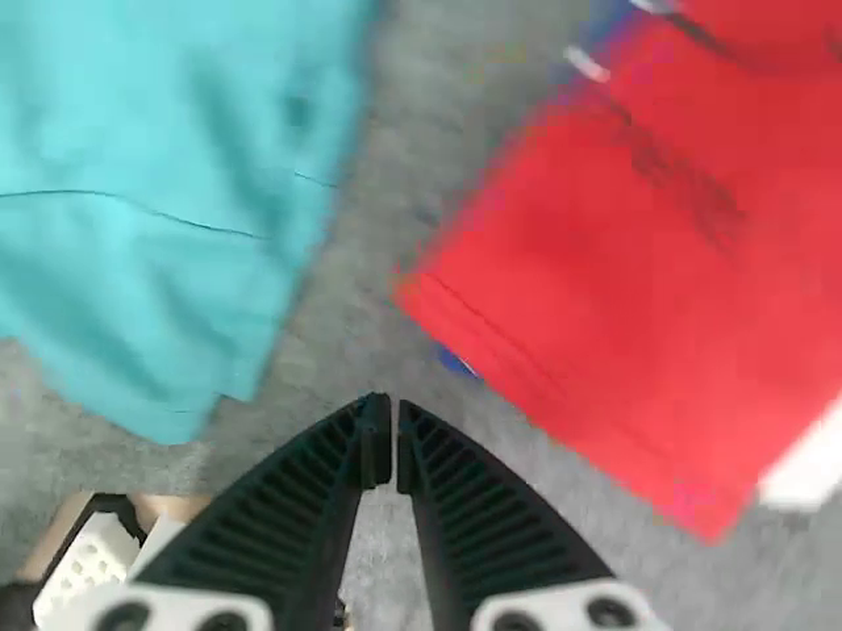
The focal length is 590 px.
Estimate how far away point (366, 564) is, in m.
0.278
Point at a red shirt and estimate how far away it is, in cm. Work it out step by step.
Location: (632, 263)
Opposite edges: (619, 33), (619, 480)
Apparent size = 480 − 33 = 447 px
Actual size ≈ 13.5 cm
Depth = focal length × actual size ÷ apparent size = 590 × 13.5 ÷ 447 = 17.8 cm
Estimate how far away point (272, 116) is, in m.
0.210
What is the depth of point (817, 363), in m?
0.184
